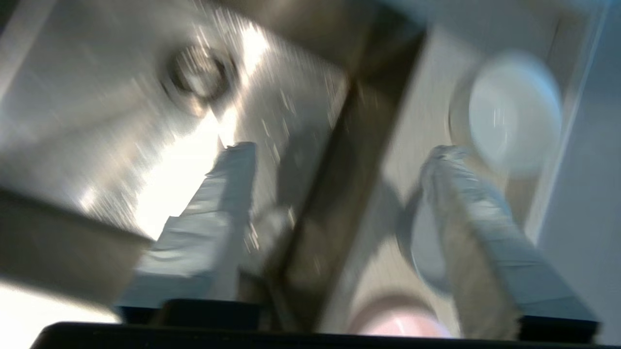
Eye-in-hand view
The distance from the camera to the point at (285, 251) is 500 millimeters.
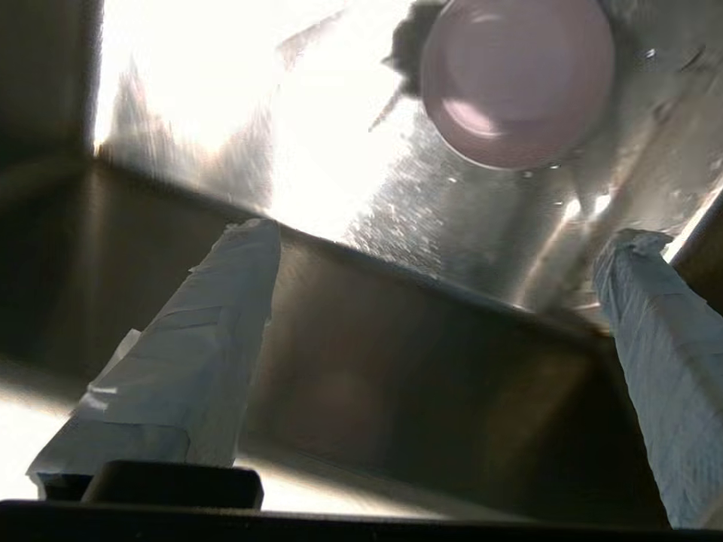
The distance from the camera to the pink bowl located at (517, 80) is 350 millimeters.
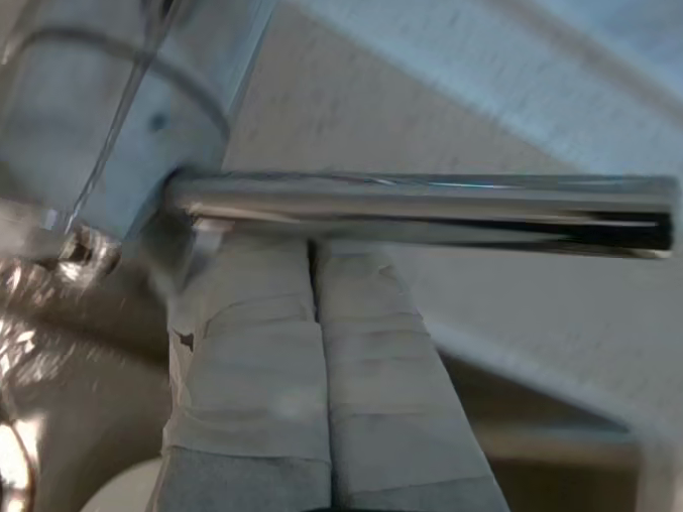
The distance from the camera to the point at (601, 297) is 309 millimeters.
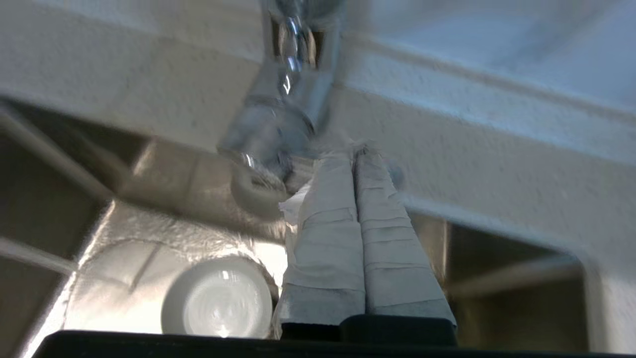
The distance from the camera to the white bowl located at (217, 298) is 433 millimeters.
